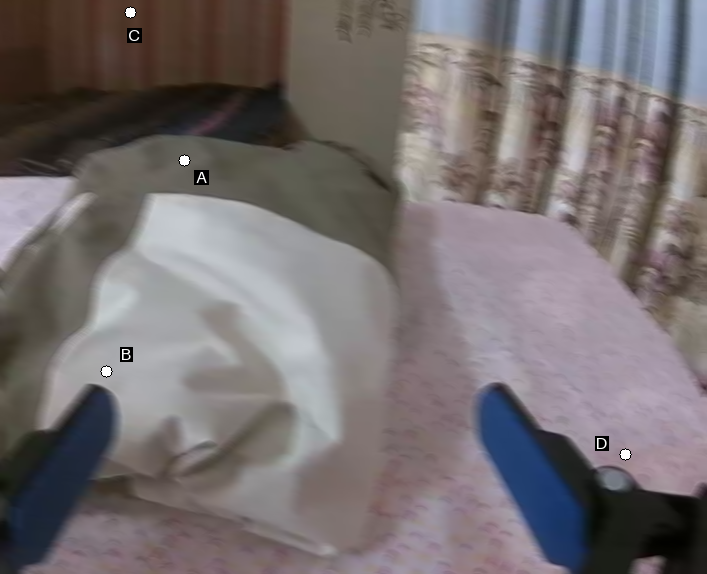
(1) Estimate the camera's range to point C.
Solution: 2571 millimetres
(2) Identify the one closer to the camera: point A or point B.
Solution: point B
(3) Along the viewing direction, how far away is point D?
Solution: 247 millimetres
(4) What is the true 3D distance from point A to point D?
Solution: 399 millimetres
